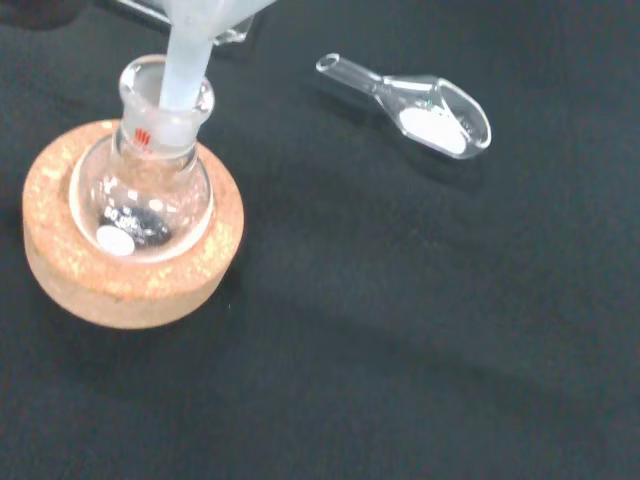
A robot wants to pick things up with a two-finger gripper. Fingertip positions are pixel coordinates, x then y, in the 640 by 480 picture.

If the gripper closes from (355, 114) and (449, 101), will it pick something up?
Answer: No

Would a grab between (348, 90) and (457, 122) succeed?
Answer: No

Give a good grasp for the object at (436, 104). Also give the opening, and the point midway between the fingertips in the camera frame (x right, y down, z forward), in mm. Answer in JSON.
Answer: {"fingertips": [[400, 153], [408, 66]], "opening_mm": 69, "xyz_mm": [46, -76, 346]}

